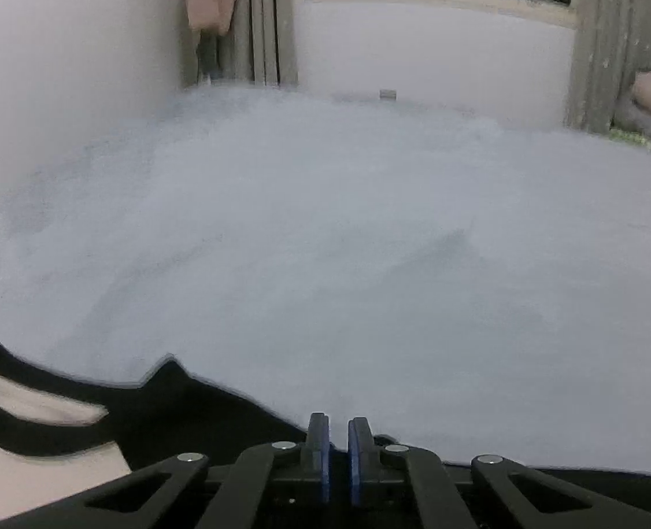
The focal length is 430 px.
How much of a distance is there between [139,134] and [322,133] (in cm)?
36.6

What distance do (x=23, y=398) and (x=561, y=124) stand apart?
2.532m

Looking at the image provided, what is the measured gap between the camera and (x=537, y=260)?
33.7 cm

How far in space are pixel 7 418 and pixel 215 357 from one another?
0.126 metres

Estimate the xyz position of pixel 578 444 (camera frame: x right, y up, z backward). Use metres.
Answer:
(0.126, -0.085, -0.172)

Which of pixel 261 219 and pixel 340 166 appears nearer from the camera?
pixel 261 219

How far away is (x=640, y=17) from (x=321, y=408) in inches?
99.96

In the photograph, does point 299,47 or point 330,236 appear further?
point 299,47

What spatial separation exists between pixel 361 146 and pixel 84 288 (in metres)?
0.452

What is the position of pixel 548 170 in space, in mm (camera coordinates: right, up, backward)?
(342, 155, -592)

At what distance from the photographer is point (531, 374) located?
21.9 cm

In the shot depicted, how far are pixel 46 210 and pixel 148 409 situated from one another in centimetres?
40.6

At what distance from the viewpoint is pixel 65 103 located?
1.384 metres

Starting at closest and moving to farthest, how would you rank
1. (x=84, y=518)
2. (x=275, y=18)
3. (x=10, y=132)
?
(x=84, y=518) → (x=10, y=132) → (x=275, y=18)

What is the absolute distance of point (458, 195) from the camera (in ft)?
1.519

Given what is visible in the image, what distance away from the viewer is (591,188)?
53.9cm

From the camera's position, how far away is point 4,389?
18.5cm

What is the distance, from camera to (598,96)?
1.780m

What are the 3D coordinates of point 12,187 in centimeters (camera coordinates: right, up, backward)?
(-49.2, 14.1, -54.1)

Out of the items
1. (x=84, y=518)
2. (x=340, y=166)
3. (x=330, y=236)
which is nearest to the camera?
(x=84, y=518)

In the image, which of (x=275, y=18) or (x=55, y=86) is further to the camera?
(x=275, y=18)

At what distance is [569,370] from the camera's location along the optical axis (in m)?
0.220

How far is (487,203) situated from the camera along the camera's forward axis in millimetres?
446
